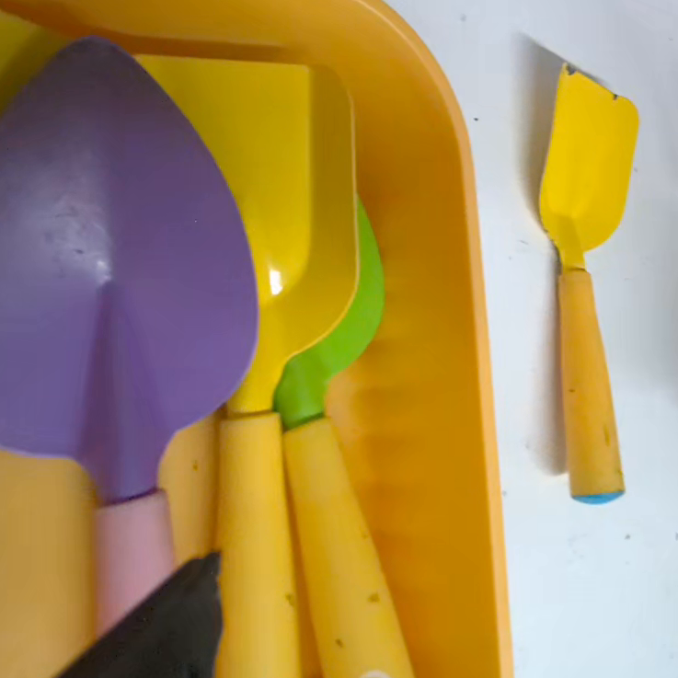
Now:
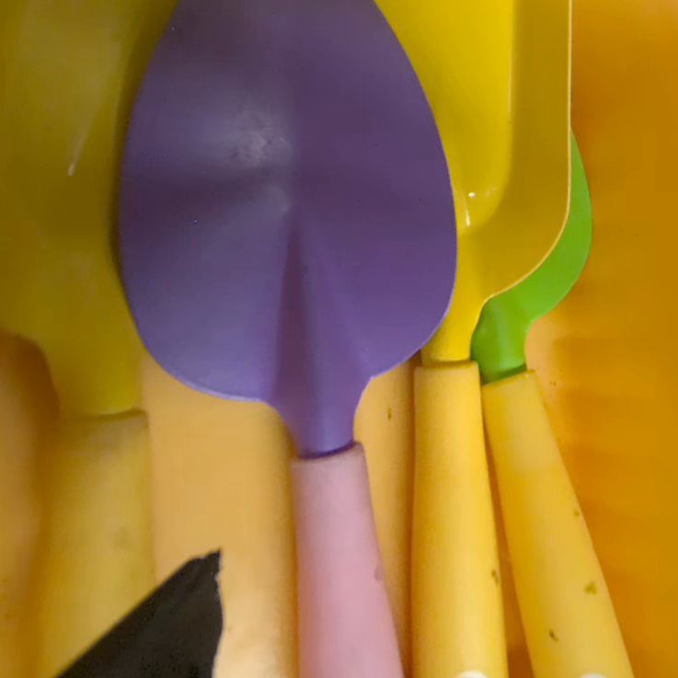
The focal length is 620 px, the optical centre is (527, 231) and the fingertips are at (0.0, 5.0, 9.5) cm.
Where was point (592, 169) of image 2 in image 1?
[385, 246]
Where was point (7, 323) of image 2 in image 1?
out of view
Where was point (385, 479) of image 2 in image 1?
[188, 520]
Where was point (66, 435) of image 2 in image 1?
out of view
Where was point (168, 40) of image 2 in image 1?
out of view
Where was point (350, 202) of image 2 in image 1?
[161, 280]
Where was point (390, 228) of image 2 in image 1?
[198, 301]
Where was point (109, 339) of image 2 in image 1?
out of view
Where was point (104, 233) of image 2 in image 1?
out of view
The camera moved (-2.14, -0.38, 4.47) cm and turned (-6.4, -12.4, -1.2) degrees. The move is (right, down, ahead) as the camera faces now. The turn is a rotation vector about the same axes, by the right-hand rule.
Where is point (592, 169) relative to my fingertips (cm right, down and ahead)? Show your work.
Match in image 1: (385, 246)
Lens distortion: small
With the camera's turn undone = (385, 246) rotated by (6.4, 12.4, 1.2) degrees = (522, 175)
Parallax in x = 522 − 592 = -70 px
Pixels from centre = 522 − 527 = -5 px
Depth = (focal length × move right − pixels from centre × move ahead) ÷ parallax = (620 × (-2.14) − (-5) × 4.47) ÷ (-70) = (-1326.8 − (-22.35)) ÷ (-70) = -1304.45 ÷ (-70) = 18.6 cm
Right of the camera ≈ 2.0 cm
Down from the camera ≈ -1.7 cm
From the fingertips = (right, down, depth) − fingertips = (2.0, -1.7, 18.6) − (0.0, 5.0, 9.5) = (2.0, -6.7, 9.1) cm
If I closed now, would that point be between the fingertips? no
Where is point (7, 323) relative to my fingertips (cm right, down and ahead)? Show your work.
Match in image 1: out of view, so can't triangulate
Estimated depth ≈ 11.0 cm
Right of the camera = (x − centre x) × depth ÷ focal length = (7 − 527) × 11.0 ÷ 620 = -9.2 cm
Down from the camera = (y − centre y) × depth ÷ focal length = (323 − 231) × 11.0 ÷ 620 = 1.6 cm
From the fingertips = (right, down, depth) − fingertips = (-9.2, 1.6, 11.0) − (0.0, 5.0, 9.5) = (-9.2, -3.4, 1.5) cm
If I closed now, would that point be between the fingertips? no
